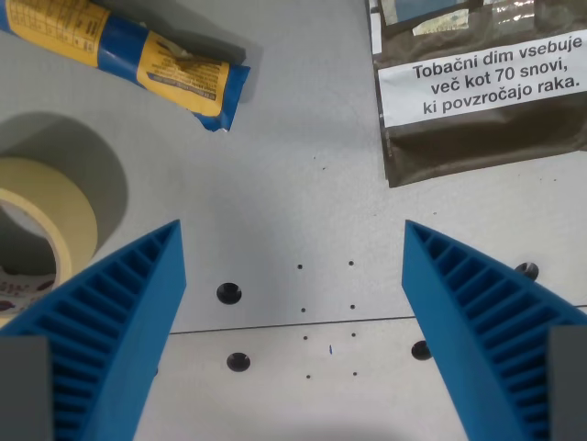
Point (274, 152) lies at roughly 35 centimeters from the camera.
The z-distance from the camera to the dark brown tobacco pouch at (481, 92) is 34 centimeters.
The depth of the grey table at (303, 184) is 36 centimeters.
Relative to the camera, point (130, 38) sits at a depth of 30 centimeters.
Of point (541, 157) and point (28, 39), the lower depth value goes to point (28, 39).
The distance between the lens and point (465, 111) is 34 centimeters.
